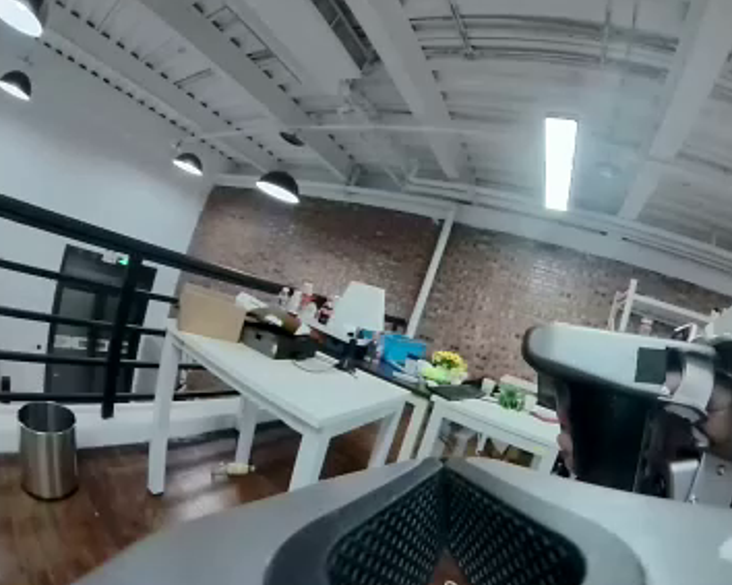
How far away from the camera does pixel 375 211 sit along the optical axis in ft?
14.662

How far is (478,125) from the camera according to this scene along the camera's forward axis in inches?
106.22

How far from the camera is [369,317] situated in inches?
47.43

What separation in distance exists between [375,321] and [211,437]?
4.172ft

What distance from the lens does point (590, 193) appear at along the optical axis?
9.259 ft

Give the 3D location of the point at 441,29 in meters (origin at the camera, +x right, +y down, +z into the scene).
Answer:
(0.437, -1.861, 1.810)

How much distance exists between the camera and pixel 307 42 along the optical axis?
2039 mm

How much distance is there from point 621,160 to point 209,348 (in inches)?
128.20

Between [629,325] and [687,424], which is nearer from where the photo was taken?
[687,424]

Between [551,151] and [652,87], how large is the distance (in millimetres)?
865

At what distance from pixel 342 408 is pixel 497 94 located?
8.701 feet

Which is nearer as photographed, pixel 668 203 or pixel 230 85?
pixel 668 203

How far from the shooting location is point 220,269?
170.7 centimetres

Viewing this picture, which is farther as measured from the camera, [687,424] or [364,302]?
[364,302]

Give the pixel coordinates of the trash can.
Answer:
[48, 447]

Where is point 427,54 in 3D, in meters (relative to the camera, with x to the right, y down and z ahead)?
(0.395, -1.881, 2.120)

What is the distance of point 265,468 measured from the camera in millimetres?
1541

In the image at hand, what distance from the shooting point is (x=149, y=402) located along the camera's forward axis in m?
1.595
